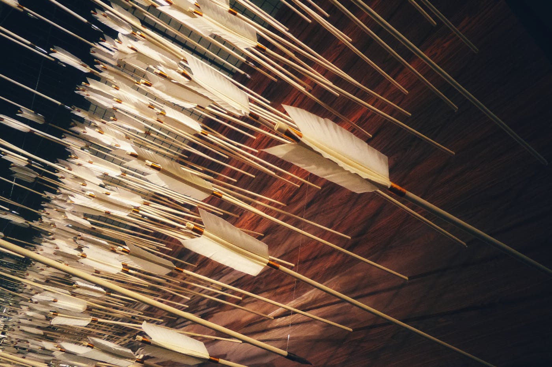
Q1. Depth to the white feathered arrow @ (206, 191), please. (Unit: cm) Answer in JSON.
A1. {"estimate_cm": 80.7}

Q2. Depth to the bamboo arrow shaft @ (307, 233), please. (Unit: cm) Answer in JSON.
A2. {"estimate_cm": 77.9}

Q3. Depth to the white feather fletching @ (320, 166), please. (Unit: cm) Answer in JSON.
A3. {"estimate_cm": 63.1}

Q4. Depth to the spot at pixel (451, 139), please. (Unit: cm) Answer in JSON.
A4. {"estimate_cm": 85.6}

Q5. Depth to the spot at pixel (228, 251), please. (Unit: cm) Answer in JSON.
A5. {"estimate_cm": 77.5}

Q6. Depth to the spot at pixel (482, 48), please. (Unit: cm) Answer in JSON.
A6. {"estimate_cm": 81.8}

